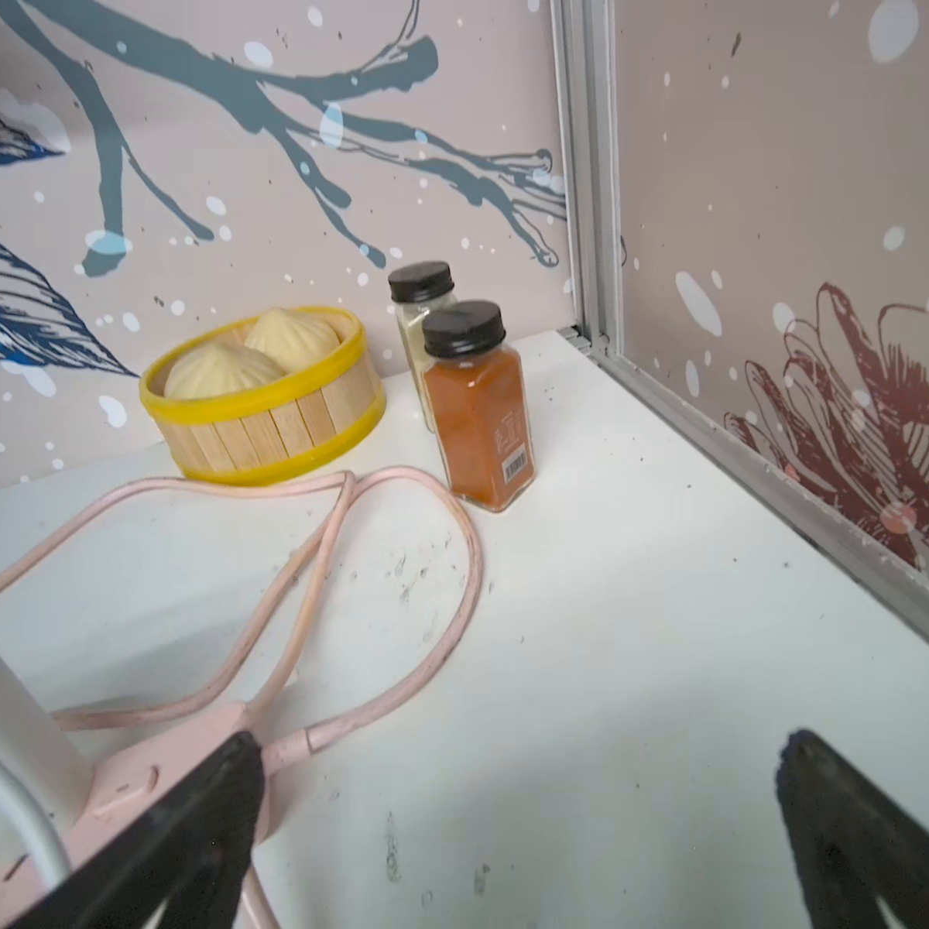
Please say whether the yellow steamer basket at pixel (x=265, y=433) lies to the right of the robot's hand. nope
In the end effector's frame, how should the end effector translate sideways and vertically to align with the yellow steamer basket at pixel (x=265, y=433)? left 0.171 m, down 0.052 m
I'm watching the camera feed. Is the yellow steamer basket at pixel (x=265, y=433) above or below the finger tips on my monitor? above
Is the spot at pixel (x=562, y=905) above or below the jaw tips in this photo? below
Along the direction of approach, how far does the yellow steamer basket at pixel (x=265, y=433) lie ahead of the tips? about 0.253 m
